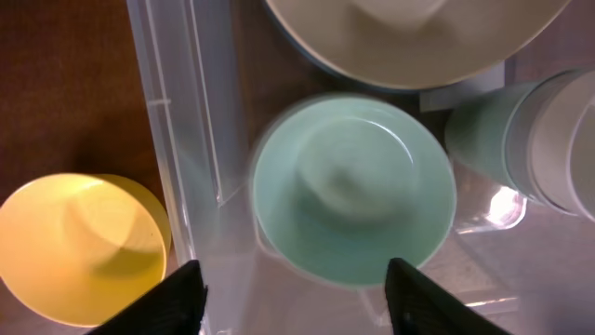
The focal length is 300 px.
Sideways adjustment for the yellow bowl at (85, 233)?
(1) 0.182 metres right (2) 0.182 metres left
2
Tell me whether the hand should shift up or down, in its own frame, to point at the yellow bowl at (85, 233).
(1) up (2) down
2
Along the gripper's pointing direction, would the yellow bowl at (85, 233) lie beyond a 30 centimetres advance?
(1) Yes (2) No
2
